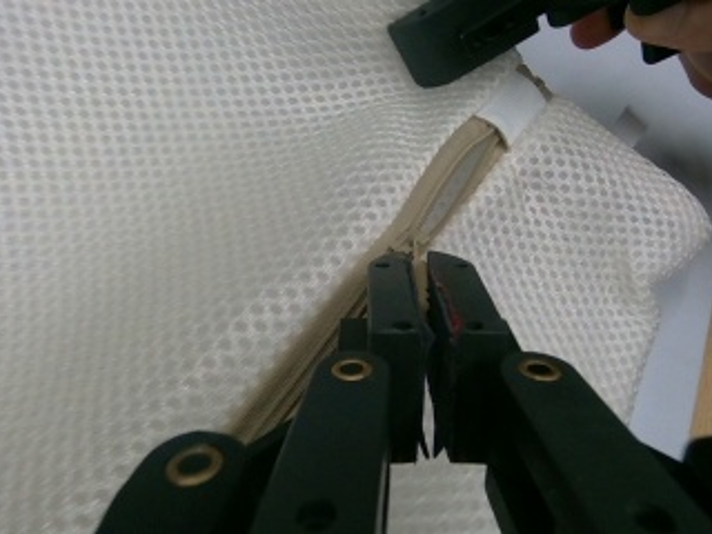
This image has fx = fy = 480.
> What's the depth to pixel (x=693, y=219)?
0.164 meters
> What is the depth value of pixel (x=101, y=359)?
0.122 meters
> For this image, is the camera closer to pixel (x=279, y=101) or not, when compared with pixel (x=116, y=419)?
No
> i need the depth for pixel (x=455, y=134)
0.167 meters
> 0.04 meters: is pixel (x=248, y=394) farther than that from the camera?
Yes
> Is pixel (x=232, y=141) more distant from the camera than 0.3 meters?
No
